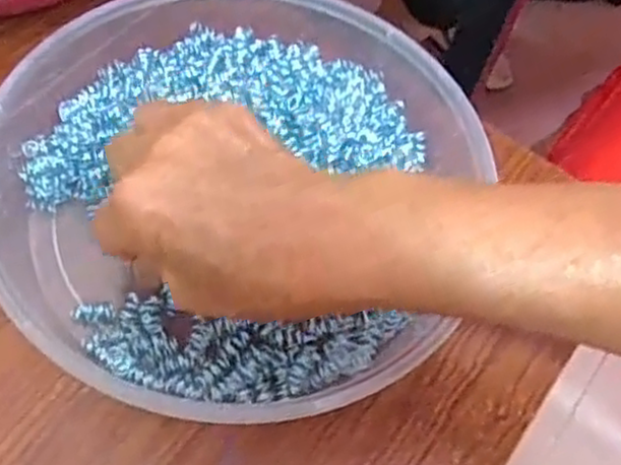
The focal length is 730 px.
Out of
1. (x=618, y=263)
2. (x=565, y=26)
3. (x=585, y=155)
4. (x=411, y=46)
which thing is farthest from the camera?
(x=565, y=26)

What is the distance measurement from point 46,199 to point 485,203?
206 millimetres

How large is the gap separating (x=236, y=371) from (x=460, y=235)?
11.9 cm

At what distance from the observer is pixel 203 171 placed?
247 millimetres

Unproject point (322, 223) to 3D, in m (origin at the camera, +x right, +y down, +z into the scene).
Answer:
(0.004, -0.003, 0.239)

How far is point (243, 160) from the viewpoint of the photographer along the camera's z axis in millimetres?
251

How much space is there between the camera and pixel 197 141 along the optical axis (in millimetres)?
253

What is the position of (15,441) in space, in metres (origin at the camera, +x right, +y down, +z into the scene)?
(-0.121, 0.086, 0.293)

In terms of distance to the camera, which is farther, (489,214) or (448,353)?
(448,353)

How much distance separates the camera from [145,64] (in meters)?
0.375

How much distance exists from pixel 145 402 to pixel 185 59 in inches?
7.24

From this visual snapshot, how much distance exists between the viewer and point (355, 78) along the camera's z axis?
0.375 m

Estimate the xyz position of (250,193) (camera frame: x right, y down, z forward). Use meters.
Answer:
(-0.020, -0.013, 0.243)

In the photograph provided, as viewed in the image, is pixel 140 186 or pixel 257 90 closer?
pixel 140 186

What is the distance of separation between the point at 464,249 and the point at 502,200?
0.083ft

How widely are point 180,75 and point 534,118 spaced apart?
39.53 inches

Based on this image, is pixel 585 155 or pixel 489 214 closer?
pixel 489 214

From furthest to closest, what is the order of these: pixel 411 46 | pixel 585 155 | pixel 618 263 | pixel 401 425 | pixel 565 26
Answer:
pixel 565 26 > pixel 585 155 > pixel 411 46 > pixel 401 425 > pixel 618 263

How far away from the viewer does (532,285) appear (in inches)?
9.25

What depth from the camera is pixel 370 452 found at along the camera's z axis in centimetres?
30.5

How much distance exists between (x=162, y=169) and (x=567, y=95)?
1097mm

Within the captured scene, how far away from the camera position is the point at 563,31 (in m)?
1.186

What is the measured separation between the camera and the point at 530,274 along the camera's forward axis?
234 millimetres
